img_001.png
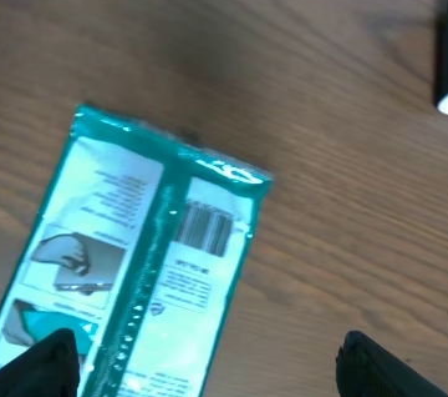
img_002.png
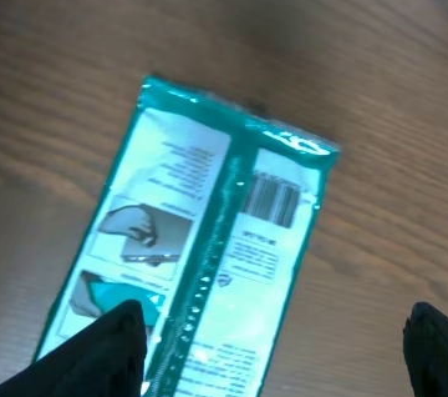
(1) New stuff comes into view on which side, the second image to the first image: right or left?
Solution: Right
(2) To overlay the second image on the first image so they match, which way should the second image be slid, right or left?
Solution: Left
